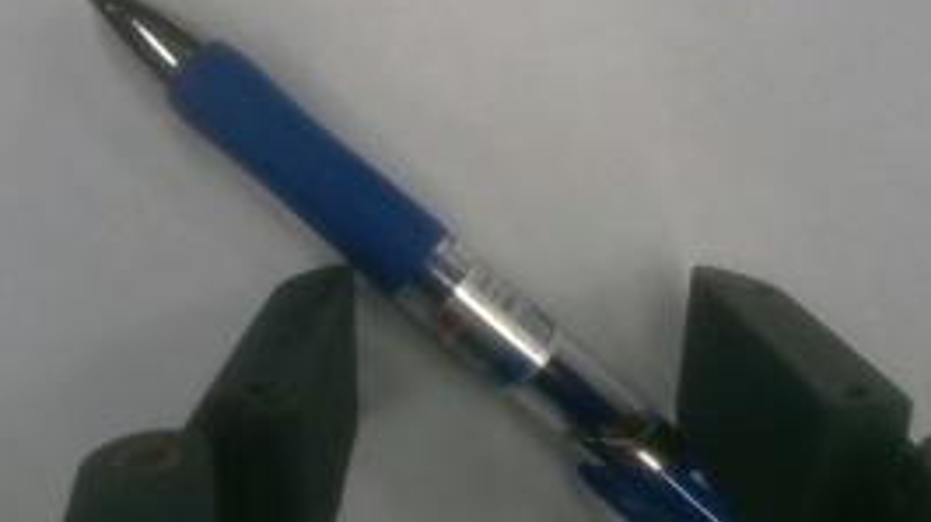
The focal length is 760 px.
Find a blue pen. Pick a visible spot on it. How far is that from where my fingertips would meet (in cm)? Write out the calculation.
Where the fingertips would meet: pixel (510, 314), depth ≈ 11.2 cm
Blue pen: pixel (442, 285), depth ≈ 9.9 cm
Forward = object depth - fingertip depth = 9.9 - 11.2 = -1.3 cm
Right of the fingertips ≈ -1.0 cm
Down from the fingertips ≈ -0.4 cm
Total distance = sqrt(forward^2 + right^2 + down^2) = sqrt((-1.3)^2 + (-1.0)^2 + (-0.4)^2) = 1.7 cm
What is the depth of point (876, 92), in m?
0.110
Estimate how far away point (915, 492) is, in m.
0.063
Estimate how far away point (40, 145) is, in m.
0.103
